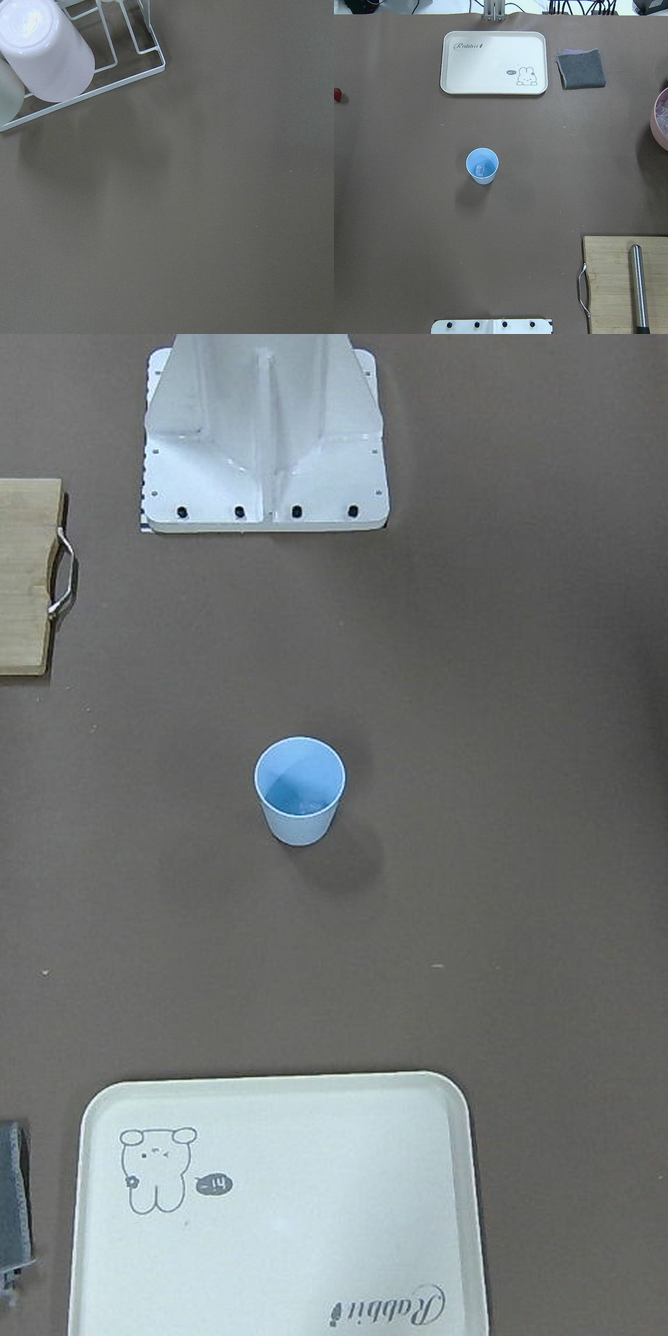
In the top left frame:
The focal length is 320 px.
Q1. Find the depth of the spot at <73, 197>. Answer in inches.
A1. 15.5 inches.

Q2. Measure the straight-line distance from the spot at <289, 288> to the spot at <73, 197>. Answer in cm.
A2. That's roughly 28.2 centimeters.

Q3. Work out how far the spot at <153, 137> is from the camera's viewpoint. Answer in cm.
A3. 40.7 centimeters.

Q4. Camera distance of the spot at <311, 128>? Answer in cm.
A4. It's 41.7 centimeters away.

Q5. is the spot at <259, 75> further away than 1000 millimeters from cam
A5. No.

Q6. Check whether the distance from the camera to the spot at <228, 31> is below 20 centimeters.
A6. No.

